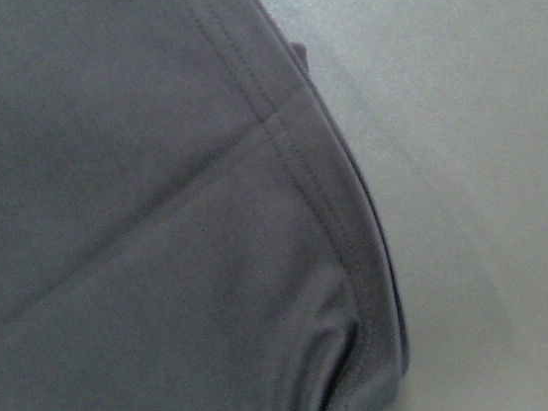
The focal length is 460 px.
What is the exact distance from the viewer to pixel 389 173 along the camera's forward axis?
0.163 m

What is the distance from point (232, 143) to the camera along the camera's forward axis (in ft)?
0.540

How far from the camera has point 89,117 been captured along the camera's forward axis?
0.546 ft

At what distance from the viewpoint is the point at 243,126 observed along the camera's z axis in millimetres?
165

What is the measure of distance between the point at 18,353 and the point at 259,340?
0.086 metres

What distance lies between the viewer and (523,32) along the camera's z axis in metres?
0.165

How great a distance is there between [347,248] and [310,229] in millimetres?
15

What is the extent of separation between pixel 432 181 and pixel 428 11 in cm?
6.3

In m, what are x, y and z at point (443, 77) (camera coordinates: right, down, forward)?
(0.061, -0.046, 0.165)

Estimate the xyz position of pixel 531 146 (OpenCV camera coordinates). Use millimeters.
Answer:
(91, -21, 162)

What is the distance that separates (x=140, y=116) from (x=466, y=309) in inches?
5.25

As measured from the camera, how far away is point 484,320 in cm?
15.7

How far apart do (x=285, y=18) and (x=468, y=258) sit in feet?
0.359

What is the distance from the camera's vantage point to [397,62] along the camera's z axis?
0.167m

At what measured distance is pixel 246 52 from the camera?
166mm

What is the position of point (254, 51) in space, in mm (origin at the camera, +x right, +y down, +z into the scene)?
(-7, -56, 166)

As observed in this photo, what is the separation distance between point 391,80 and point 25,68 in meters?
0.136

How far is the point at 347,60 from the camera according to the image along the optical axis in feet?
0.550
